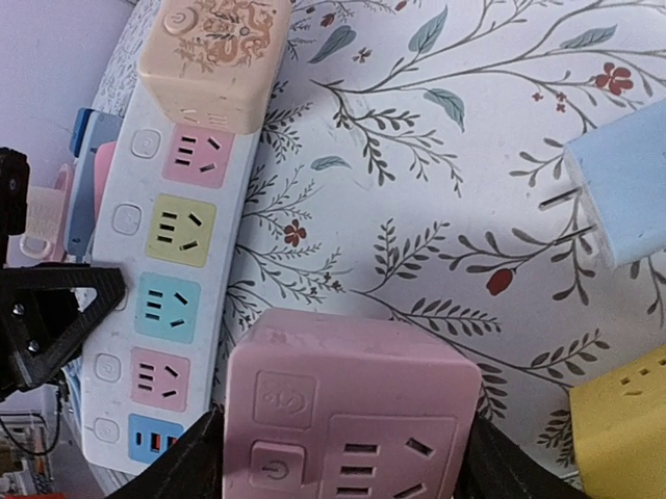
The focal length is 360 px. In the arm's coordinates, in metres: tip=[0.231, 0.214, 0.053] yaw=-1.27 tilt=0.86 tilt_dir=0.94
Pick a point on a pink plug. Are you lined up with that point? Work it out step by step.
Pink plug: pixel (348, 408)
Spot straight below the gripper: (339, 429)
Offset right in the picture ≈ 0.014 m
Offset up in the picture ≈ 0.012 m
Picture right, in the arm's axes = (cos(yaw), sin(yaw)) = (cos(-1.27), sin(-1.27)) = (0.296, -0.955)
Picture up, in the arm's axes = (-sin(yaw), cos(yaw)) = (0.955, 0.296)
Move = offset right * picture right + offset up * picture up = 0.014 * (0.296, -0.955) + 0.012 * (0.955, 0.296) = (0.016, -0.010) m
New position = tip + move = (0.231, 0.214) + (0.016, -0.010) = (0.247, 0.204) m
Distance to move = sqrt(0.016^2 + (-0.010)^2) = 0.019 m
Lined up (within 0.02 m)? 0.019 < 0.02, so yes
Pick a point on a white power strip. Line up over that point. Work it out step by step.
White power strip: pixel (172, 207)
Spot straight below the gripper: (339, 429)
Offset right in the picture ≈ -0.103 m
Offset up in the picture ≈ 0.091 m
Picture right, in the arm's axes = (cos(yaw), sin(yaw)) = (cos(-1.27), sin(-1.27)) = (0.296, -0.955)
Picture up, in the arm's axes = (-sin(yaw), cos(yaw)) = (0.955, 0.296)
Move = offset right * picture right + offset up * picture up = -0.103 * (0.296, -0.955) + 0.091 * (0.955, 0.296) = (0.056, 0.125) m
New position = tip + move = (0.231, 0.214) + (0.056, 0.125) = (0.287, 0.339) m
Distance to move = sqrt(0.056^2 + 0.125^2) = 0.137 m
Lined up before the move (within 0.02 m)? 0.137 >= 0.02, so no
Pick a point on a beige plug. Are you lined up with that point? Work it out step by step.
Beige plug: pixel (211, 57)
Spot straight below the gripper: (339, 429)
Offset right in the picture ≈ -0.036 m
Offset up in the picture ≈ 0.130 m
Picture right, in the arm's axes = (cos(yaw), sin(yaw)) = (cos(-1.27), sin(-1.27)) = (0.296, -0.955)
Picture up, in the arm's axes = (-sin(yaw), cos(yaw)) = (0.955, 0.296)
Move = offset right * picture right + offset up * picture up = -0.036 * (0.296, -0.955) + 0.130 * (0.955, 0.296) = (0.113, 0.073) m
New position = tip + move = (0.231, 0.214) + (0.113, 0.073) = (0.344, 0.287) m
Distance to move = sqrt(0.113^2 + 0.073^2) = 0.135 m
Lined up (within 0.02 m)? 0.135 >= 0.02, so no
